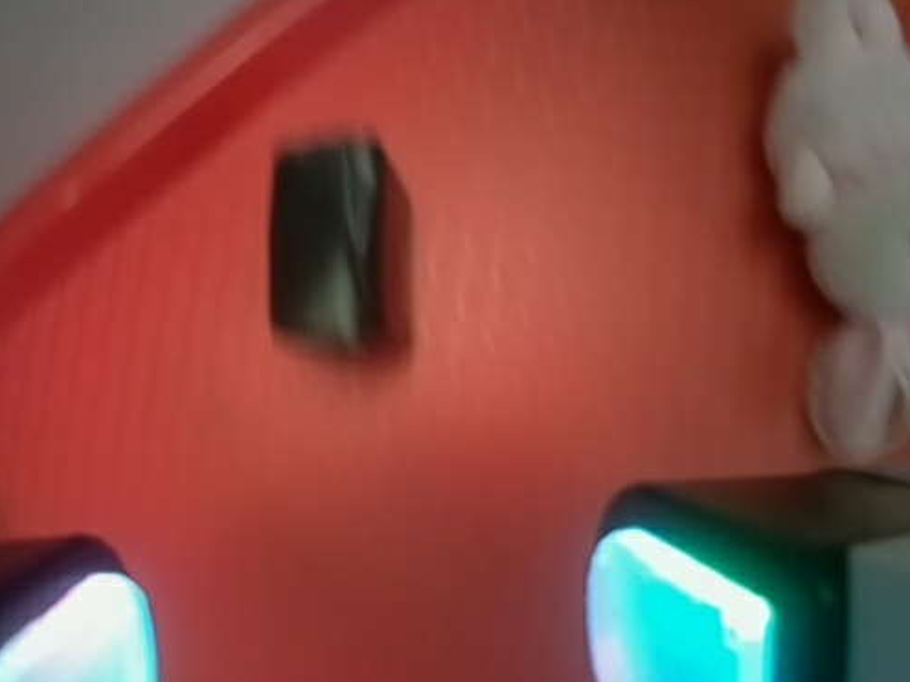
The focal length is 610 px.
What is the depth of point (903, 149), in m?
0.120
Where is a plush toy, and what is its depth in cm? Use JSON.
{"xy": [875, 215], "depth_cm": 12.0}
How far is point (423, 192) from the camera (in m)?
0.157
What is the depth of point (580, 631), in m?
0.149
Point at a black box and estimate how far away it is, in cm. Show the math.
Location: (341, 247)
Endpoints: (271, 247), (381, 247)
Size in pixels = 381 − 271 = 110 px
Real size ≈ 2.1 cm
Depth = focal length × real size ÷ size in pixels = 610 × 2.1 ÷ 110 = 11.6 cm
